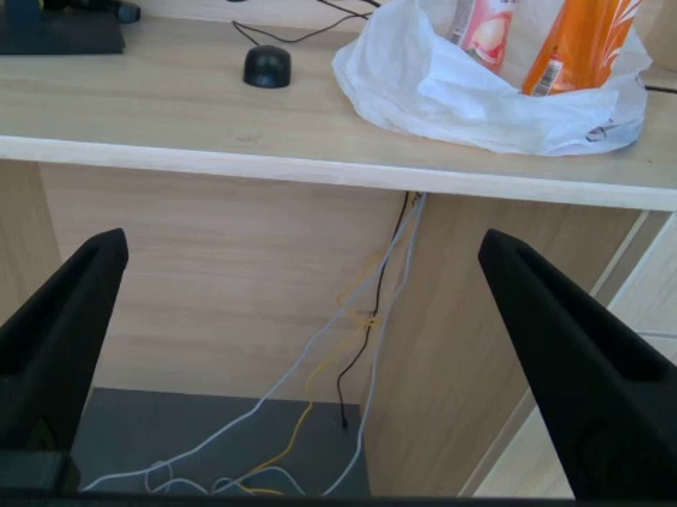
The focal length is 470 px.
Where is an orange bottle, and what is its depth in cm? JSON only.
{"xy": [588, 34], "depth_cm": 41.7}
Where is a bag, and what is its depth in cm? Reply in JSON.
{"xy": [416, 86], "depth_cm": 34.8}
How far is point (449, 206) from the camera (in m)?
0.78
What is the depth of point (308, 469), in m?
1.17
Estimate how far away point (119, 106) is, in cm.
41.2
